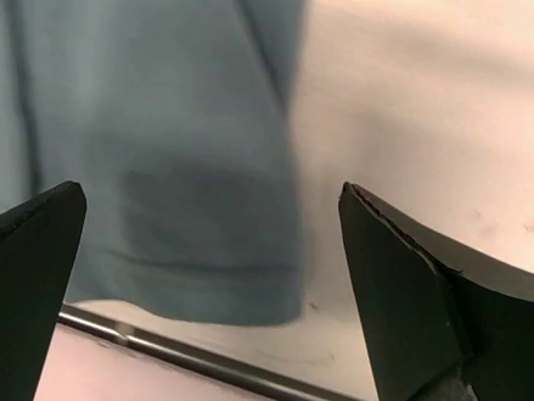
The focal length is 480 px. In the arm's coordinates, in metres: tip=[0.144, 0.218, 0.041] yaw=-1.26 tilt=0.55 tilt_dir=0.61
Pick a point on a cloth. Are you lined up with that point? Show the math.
Cloth: at (69, 10)
Going straight down, the gripper lands at: (229, 159)
Gap right in the image ≈ -0.057 m
Gap up in the image ≈ 0.053 m
Image right, in the arm's axes = (cos(yaw), sin(yaw)) = (cos(-1.26), sin(-1.26)) = (0.306, -0.952)
Image up, in the arm's axes = (-sin(yaw), cos(yaw)) = (0.952, 0.306)
Move = gap right × image right + gap up × image up = -0.057 × (0.306, -0.952) + 0.053 × (0.952, 0.306) = (0.033, 0.070) m
Target = tip + move = (0.144, 0.218) + (0.033, 0.070) = (0.177, 0.288) m
Length of the move = √(0.033² + 0.070²) = 0.077 m
Lined up (within 0.02 m)? 0.077 ≥ 0.02, so no
